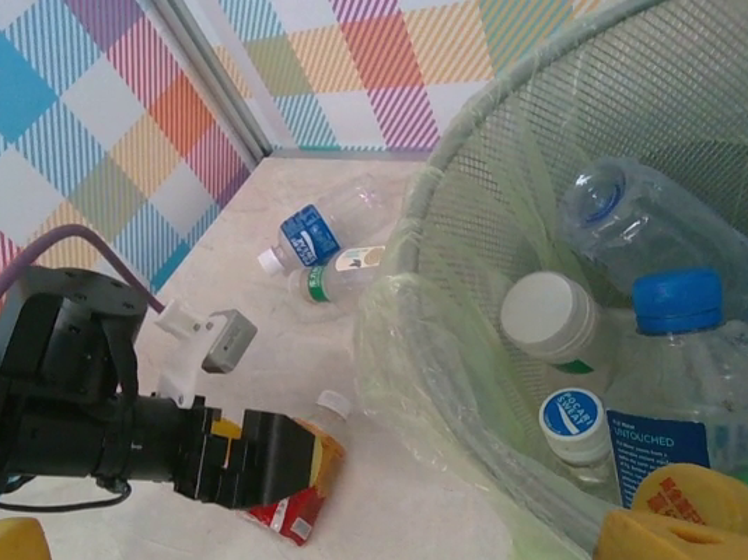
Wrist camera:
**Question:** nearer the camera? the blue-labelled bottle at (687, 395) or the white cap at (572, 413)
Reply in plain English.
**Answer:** The blue-labelled bottle is closer to the camera.

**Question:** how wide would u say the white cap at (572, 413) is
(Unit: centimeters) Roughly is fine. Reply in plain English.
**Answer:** Something like 3 centimetres.

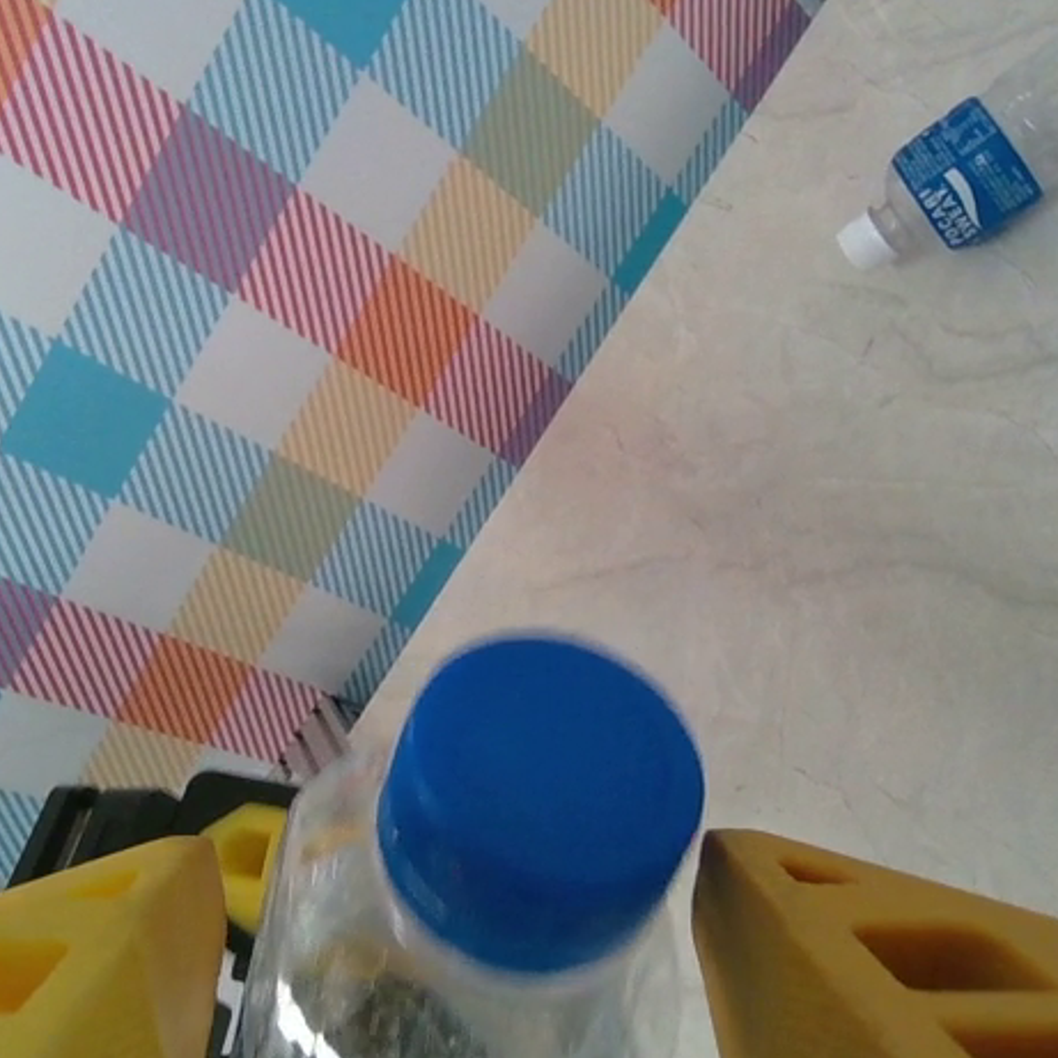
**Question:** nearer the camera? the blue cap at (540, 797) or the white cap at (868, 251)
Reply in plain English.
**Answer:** The blue cap is closer to the camera.

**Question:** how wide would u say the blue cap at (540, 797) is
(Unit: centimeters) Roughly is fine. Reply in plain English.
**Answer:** Something like 3 centimetres.

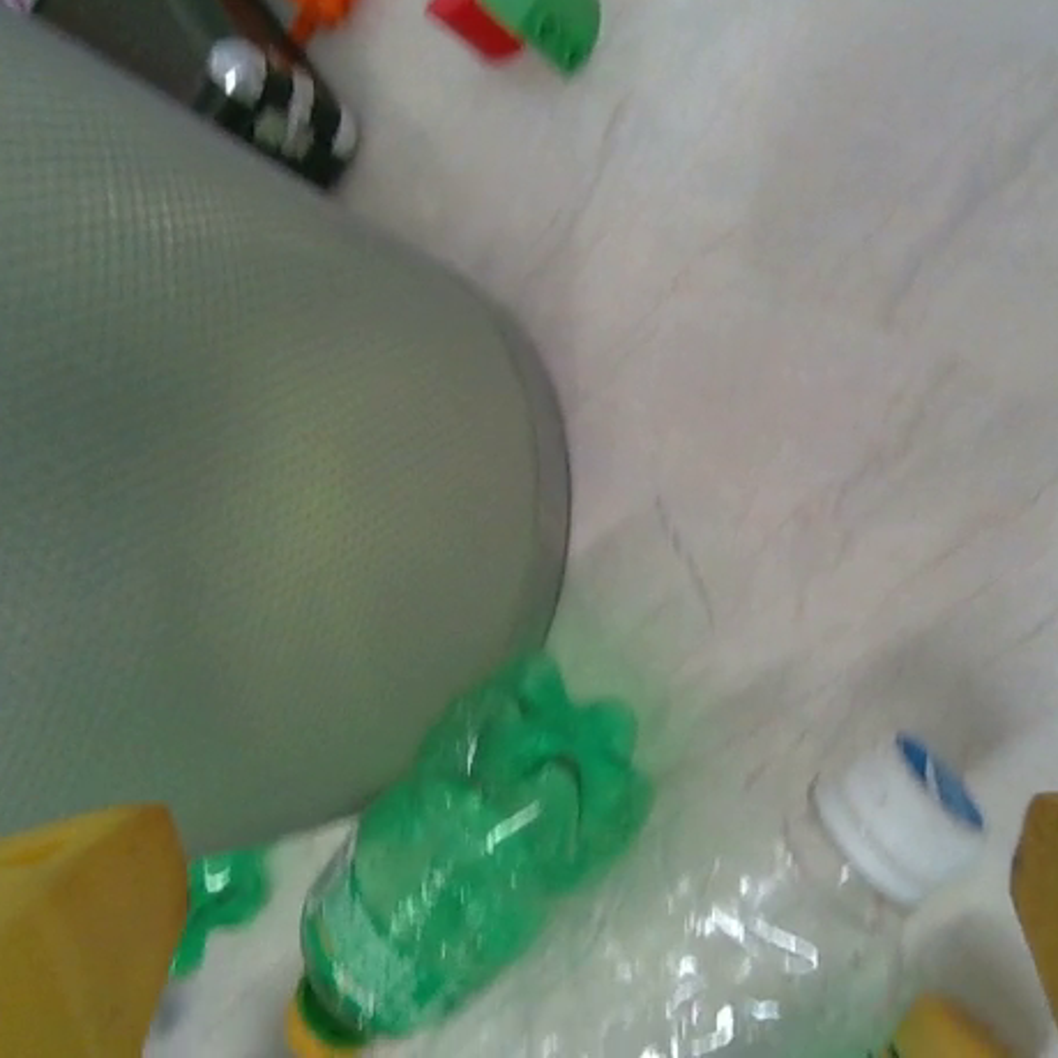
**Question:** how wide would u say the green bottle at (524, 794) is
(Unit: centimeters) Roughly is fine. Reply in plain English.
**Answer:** Something like 5 centimetres.

